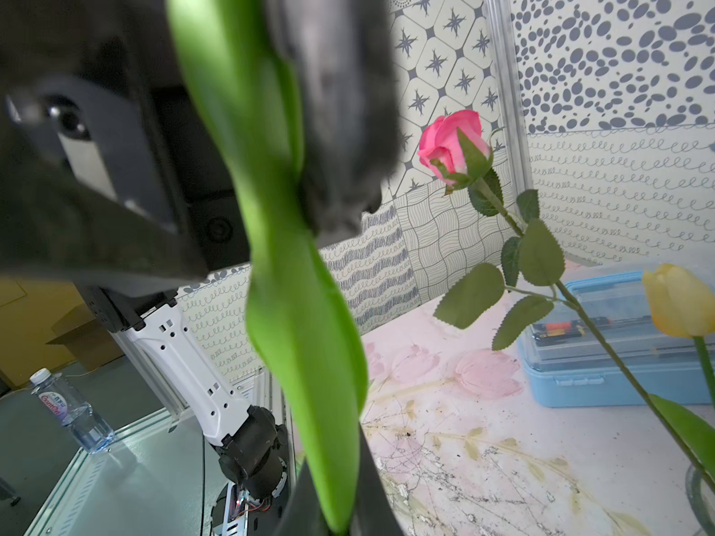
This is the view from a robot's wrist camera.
### Point (619, 216) and point (544, 233): which of them is farther from the lens?
Point (619, 216)

### Is it the case that point (370, 318) lies farther from the camera than point (258, 459)?
Yes

### distance camera point (423, 260)
Approximately 81.4 centimetres

### How far is point (649, 173) from where the picture was taken?
Approximately 55.2 centimetres

### From where this photo was taken, how far away is point (214, 269)?
Approximately 8.8 centimetres

### What is the distance between point (423, 260) and point (619, 216), measured point to point?
Approximately 39.2 centimetres

### What is the true 3D distance from point (649, 173) to point (370, 318)?
Approximately 60.4 centimetres

### I need the actual distance from point (258, 459) to point (544, 233), not the on-screen one.
Approximately 46.4 centimetres

